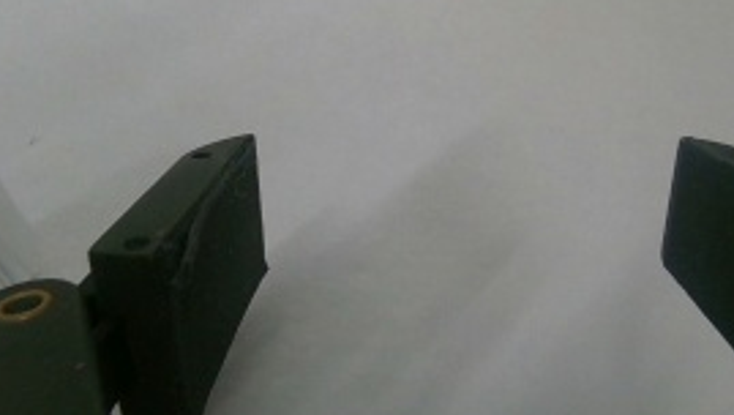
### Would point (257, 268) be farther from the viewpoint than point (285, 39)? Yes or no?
No

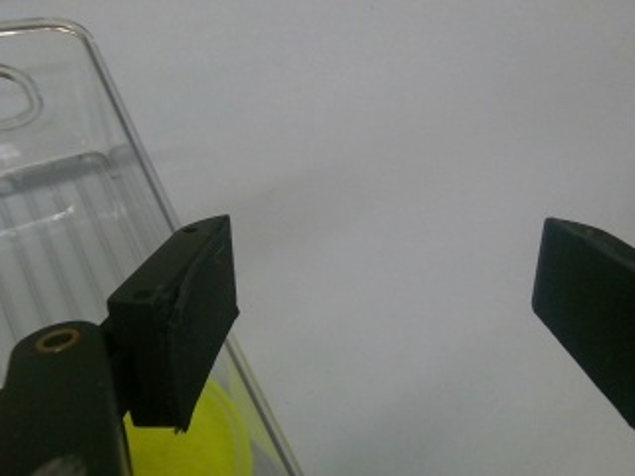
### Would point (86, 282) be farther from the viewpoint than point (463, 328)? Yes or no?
No

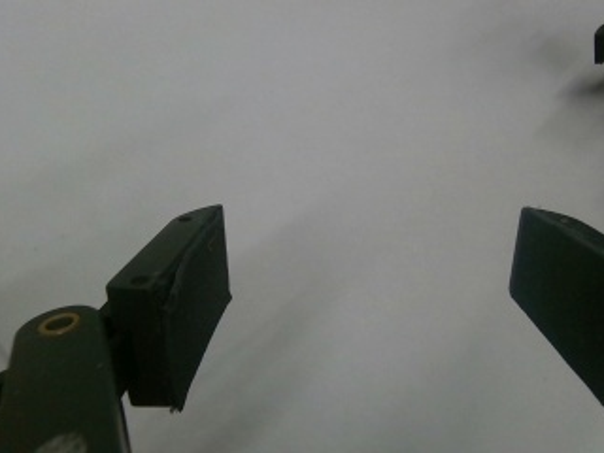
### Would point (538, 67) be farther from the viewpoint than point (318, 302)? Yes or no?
Yes

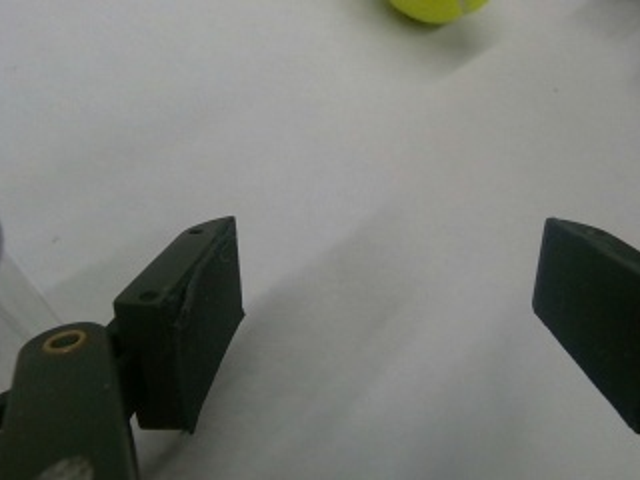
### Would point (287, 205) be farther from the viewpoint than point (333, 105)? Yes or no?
No

